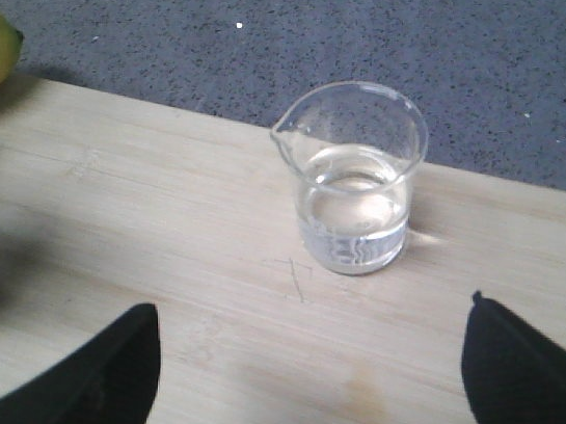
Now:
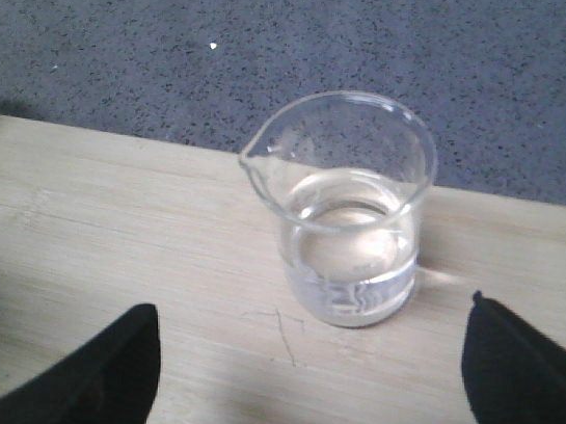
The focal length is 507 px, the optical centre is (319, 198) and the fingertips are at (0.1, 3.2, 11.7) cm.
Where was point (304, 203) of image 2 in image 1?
[319, 171]
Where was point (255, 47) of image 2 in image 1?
[278, 29]
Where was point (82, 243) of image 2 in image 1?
[128, 196]
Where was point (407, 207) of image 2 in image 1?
[401, 178]
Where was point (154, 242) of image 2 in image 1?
[189, 199]
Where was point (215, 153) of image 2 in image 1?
[242, 125]
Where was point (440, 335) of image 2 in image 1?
[423, 284]
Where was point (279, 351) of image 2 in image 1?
[291, 290]
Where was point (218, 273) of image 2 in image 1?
[243, 226]
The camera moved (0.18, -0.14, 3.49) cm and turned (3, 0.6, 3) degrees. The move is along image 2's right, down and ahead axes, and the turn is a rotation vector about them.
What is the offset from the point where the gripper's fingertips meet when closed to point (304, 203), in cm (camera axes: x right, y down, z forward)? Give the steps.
Match in image 1: (319, 171)
Lens distortion: small
Without the rotation = (319, 171) rotated by (-3, -0.6, -3) degrees = (313, 198)
Parallax in x = 313 - 304 = 9 px, too small to triangulate
Depth ~ 17.7 cm
Right of the camera = (x - centre x) * depth / focal length = (304 - 319) * 17.7 / 507 = -0.5 cm
Down from the camera = (y - centre y) * depth / focal length = (203 - 198) * 17.7 / 507 = 0.2 cm
Offset = (right, down, depth) - fingertips = (-0.5, 0.2, 17.7) - (0.1, 3.2, 11.7) = (-0.6, -3.0, 6.0) cm
Would closing now pinch that exact spot? no
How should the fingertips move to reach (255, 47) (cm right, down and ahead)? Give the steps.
Match in image 1: (278, 29)
Lens distortion: small, but the point shifts too little to triangulate reliably
Depth ~ 29.9 cm
Right of the camera = (x - centre x) * depth / focal length = (255 - 319) * 29.9 / 507 = -3.8 cm
Down from the camera = (y - centre y) * depth / focal length = (47 - 198) * 29.9 / 507 = -8.9 cm
Offset = (right, down, depth) - fingertips = (-3.8, -8.9, 29.9) - (0.1, 3.2, 11.7) = (-3.9, -12.1, 18.2) cm
Would closing now pinch that exact spot? no
